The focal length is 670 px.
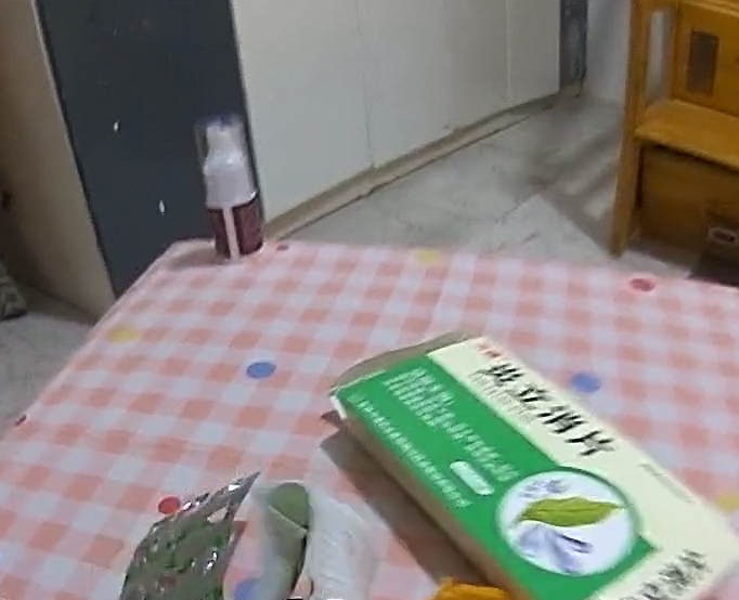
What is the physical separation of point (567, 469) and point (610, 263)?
1206 mm

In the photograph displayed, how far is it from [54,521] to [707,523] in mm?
261

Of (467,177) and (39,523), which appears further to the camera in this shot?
(467,177)

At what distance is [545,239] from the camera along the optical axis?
1.445m

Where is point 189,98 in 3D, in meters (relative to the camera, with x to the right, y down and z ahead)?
(-0.316, -0.382, 1.160)

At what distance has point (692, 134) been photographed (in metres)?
1.249

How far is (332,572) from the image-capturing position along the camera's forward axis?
15.0cm

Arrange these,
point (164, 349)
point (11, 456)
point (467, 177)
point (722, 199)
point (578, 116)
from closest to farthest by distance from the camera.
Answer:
1. point (11, 456)
2. point (164, 349)
3. point (722, 199)
4. point (467, 177)
5. point (578, 116)

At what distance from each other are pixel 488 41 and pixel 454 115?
28.4 centimetres

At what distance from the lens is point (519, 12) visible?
6.647 ft

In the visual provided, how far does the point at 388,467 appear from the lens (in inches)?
10.02

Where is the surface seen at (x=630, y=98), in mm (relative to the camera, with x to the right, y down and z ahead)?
(513, -424, 1226)

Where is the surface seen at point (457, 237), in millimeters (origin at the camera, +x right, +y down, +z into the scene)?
(193, -141, 1467)

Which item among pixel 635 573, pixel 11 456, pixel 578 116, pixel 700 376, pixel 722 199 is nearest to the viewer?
pixel 635 573

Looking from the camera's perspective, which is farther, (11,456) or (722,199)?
(722,199)

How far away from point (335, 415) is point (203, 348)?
0.321 feet

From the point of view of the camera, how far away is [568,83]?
97.61 inches

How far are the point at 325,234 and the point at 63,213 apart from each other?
58.6 cm

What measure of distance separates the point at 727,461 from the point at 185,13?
1126mm

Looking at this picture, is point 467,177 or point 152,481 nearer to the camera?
point 152,481

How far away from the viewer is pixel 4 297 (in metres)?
1.264

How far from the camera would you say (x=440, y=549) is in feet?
0.768

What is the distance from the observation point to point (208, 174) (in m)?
0.425
